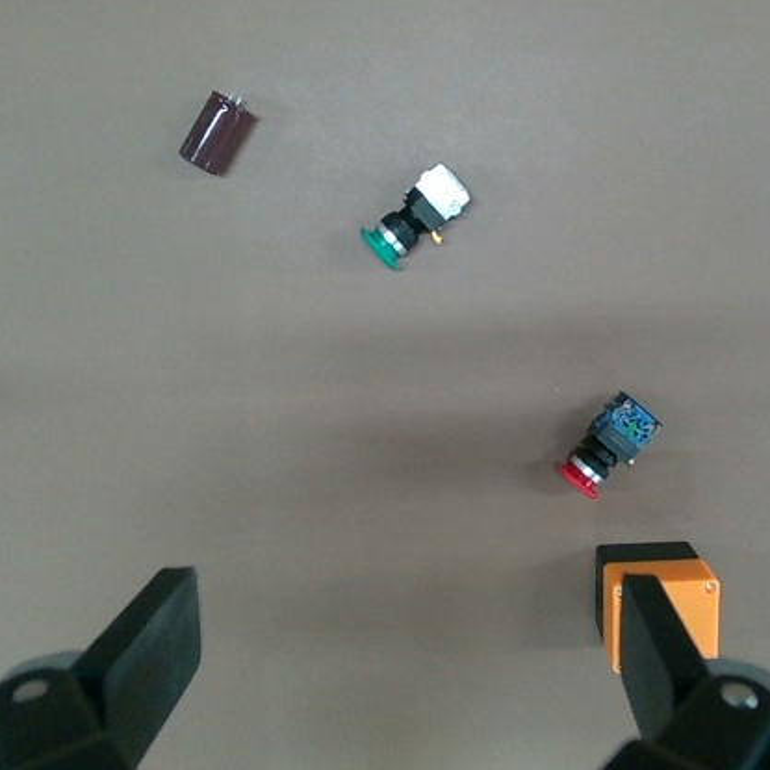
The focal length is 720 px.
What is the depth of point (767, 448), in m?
0.559
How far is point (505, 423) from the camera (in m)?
0.552
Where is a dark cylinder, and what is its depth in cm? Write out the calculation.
Position in the image: (221, 128)
Opposite edges: (198, 165), (238, 99)
Apparent span = √((238 − 198)² + (165 − 99)²) = 77 px
True span ≈ 5.4 cm
Depth = focal length × true span / apparent span = 720 × 5.4 / 77 = 50.5 cm
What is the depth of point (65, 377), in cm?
54.0
